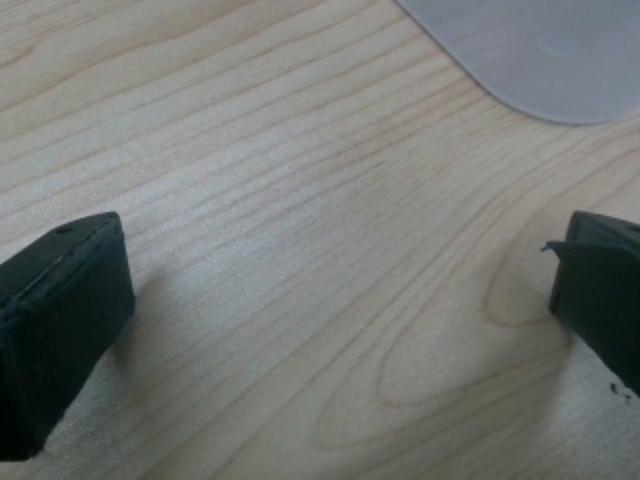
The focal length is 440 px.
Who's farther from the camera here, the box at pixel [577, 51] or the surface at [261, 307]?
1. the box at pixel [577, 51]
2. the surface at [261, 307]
1. the box at pixel [577, 51]
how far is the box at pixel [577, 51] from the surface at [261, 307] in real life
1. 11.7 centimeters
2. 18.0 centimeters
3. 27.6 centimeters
1. 11.7 centimeters
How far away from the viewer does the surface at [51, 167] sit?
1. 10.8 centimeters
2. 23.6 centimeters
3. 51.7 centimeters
1. 10.8 centimeters
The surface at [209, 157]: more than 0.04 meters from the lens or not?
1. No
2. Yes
2. Yes
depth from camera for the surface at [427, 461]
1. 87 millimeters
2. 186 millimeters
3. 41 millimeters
1. 87 millimeters
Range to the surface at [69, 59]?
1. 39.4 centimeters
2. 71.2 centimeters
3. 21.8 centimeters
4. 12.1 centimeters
4. 12.1 centimeters
